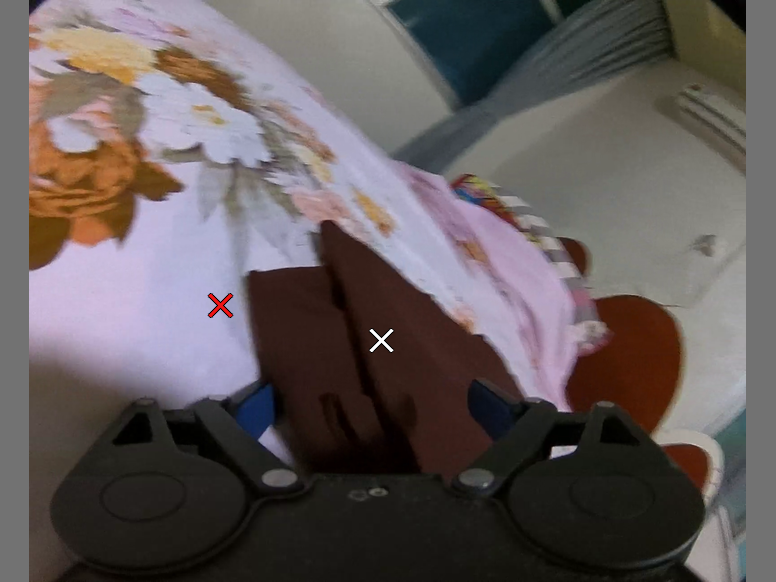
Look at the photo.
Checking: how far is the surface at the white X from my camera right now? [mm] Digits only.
184
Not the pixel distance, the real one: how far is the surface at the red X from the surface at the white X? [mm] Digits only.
90
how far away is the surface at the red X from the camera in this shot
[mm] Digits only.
126
